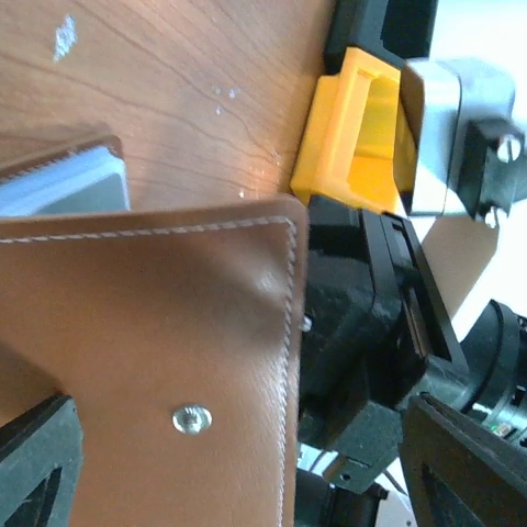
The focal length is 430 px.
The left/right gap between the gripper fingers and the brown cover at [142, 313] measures 1.9 cm to the left.
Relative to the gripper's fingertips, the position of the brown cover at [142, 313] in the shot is higher.
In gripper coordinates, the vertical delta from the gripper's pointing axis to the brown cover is 2.8 cm up.
